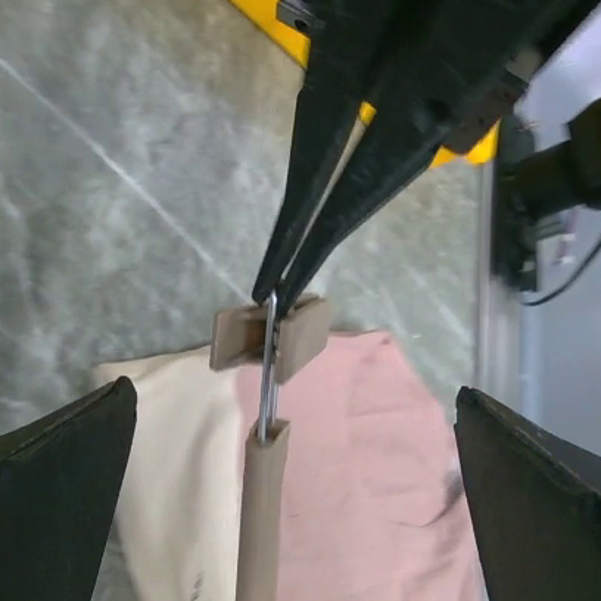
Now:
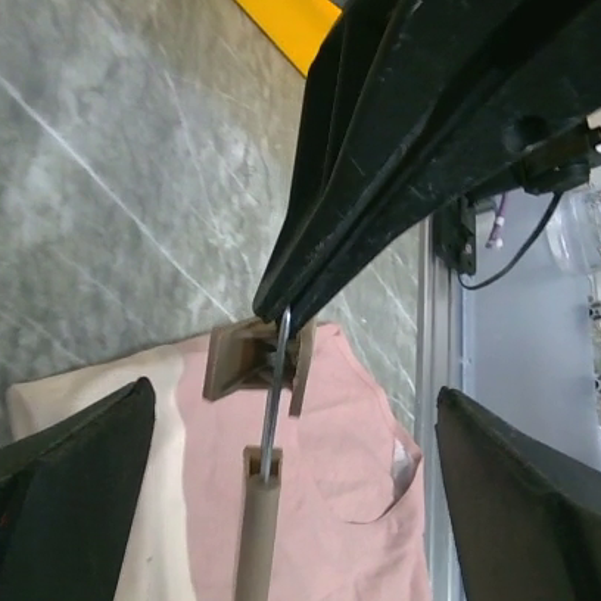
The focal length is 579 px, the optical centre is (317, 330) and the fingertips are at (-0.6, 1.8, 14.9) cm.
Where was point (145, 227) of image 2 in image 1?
[206, 255]
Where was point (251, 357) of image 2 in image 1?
[256, 336]
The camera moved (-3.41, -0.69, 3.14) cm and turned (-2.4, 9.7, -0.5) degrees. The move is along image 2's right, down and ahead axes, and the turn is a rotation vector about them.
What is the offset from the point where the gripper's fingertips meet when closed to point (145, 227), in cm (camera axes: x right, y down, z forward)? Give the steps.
Match in image 1: (206, 255)
Lens distortion: small
Corrected for the turn = (206, 255) rotated by (2.4, -9.7, 0.5) degrees = (100, 224)
Shift in x = 100 - 145 = -45 px
Pixels from centre = 100 - 317 = -217 px
Depth = (focal length * move right - pixels from centre * move ahead) / shift = (579 * (-3.41) - (-217) * 3.14) / (-45) = (-1974.39 - (-681.38)) / (-45) = -1293.01 / (-45) = 28.7 cm
Right of the camera = (x - centre x) * depth / focal length = (145 - 317) * 28.7 / 579 = -8.5 cm
Down from the camera = (y - centre y) * depth / focal length = (227 - 330) * 28.7 / 579 = -5.1 cm
Offset = (right, down, depth) - fingertips = (-8.5, -5.1, 28.7) - (-0.6, 1.8, 14.9) = (-7.9, -6.9, 13.8) cm
Between the fingers? no
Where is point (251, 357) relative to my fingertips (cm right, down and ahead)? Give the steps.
Match in image 1: (256, 336)
Lens distortion: small
Corrected for the turn = (256, 336) rotated by (2.4, -9.7, 0.5) degrees = (154, 310)
Shift in x = 154 - 251 = -97 px
Pixels from centre = 154 - 317 = -163 px
Depth = (focal length * move right - pixels from centre * move ahead) / shift = (579 * (-3.41) - (-163) * 3.14) / (-97) = (-1974.39 - (-511.82)) / (-97) = -1462.57 / (-97) = 15.1 cm
Right of the camera = (x - centre x) * depth / focal length = (251 - 317) * 15.1 / 579 = -1.7 cm
Down from the camera = (y - centre y) * depth / focal length = (357 - 330) * 15.1 / 579 = 0.7 cm
Offset = (right, down, depth) - fingertips = (-1.7, 0.7, 15.1) - (-0.6, 1.8, 14.9) = (-1.1, -1.1, 0.2) cm
Between the fingers? maybe
